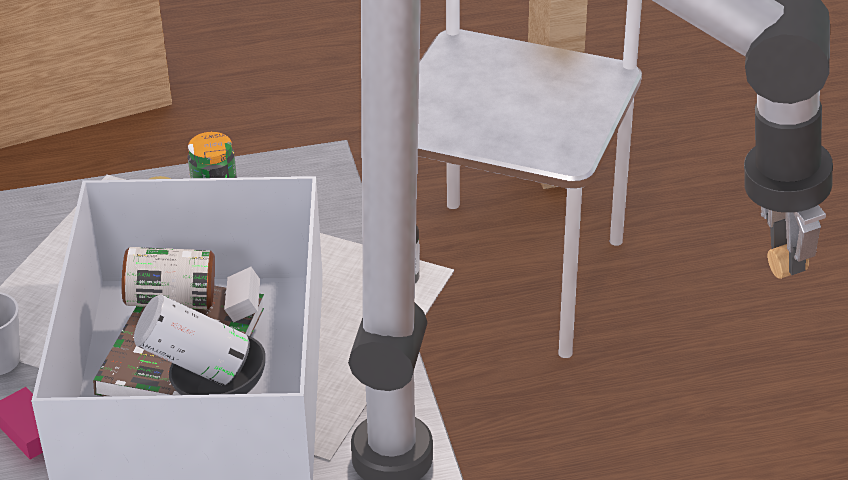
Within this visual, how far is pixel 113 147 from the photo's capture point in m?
4.011

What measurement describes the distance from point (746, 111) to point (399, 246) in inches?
96.98

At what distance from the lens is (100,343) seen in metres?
2.187

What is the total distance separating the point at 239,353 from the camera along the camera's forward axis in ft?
6.501

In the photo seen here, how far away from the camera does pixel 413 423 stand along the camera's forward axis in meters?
1.979

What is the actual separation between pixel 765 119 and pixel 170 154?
257.1cm

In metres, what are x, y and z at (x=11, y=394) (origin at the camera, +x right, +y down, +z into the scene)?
(-0.507, 0.190, 2.085)

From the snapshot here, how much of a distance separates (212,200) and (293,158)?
321mm

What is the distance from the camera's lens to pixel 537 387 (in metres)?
3.369

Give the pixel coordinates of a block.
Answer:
[21, 422]

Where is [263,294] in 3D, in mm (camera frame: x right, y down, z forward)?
(-206, 70, 2177)

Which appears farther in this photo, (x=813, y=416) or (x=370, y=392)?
(x=813, y=416)

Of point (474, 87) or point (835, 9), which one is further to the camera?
point (835, 9)

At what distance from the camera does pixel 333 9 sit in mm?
4476

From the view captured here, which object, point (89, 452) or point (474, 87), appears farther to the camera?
point (474, 87)

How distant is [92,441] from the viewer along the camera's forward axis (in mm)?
1912

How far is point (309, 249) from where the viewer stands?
206.7 centimetres

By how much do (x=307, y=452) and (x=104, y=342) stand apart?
0.397 m
